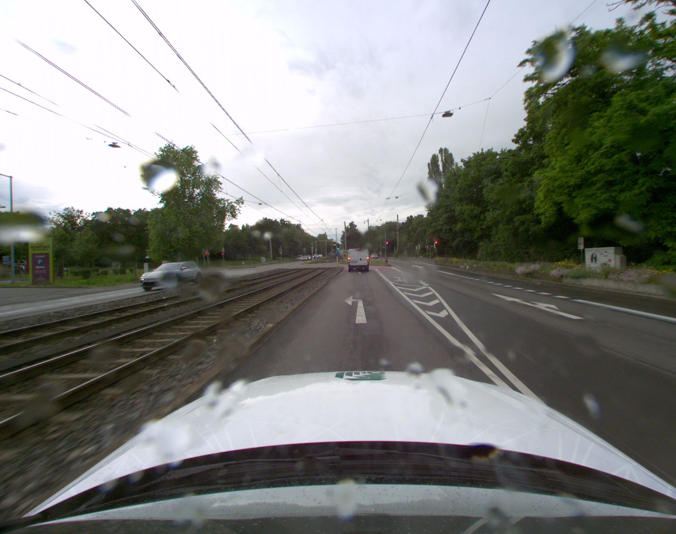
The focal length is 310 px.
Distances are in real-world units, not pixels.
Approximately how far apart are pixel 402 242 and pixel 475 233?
121ft

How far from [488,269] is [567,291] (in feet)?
38.1

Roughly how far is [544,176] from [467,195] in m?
18.6

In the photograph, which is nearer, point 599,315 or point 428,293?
point 599,315

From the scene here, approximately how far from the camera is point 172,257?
128 feet

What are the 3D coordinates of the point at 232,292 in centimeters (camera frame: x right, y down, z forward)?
(-548, 131, 1642)

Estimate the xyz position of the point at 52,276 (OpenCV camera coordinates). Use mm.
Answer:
(-21381, 655, 24390)

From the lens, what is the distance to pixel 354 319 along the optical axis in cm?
754

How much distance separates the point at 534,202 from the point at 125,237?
81.2 metres

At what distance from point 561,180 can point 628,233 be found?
6943 millimetres

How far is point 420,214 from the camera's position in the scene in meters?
74.6

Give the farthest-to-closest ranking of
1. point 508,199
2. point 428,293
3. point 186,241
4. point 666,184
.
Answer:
1. point 186,241
2. point 508,199
3. point 666,184
4. point 428,293

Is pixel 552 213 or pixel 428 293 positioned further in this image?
pixel 552 213

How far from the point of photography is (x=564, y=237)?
67.2ft

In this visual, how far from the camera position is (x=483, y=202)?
109 feet

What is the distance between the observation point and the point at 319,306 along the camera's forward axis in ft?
31.2

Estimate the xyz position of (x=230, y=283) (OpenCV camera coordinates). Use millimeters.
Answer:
(-7527, 1109, 22229)

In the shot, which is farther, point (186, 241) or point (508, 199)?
point (186, 241)

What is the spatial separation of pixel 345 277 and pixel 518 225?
1398cm

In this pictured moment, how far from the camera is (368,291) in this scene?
13.5 meters

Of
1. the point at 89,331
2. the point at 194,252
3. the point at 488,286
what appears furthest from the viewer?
the point at 194,252

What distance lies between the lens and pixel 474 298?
10.3m

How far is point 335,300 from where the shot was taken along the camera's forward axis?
35.3 ft
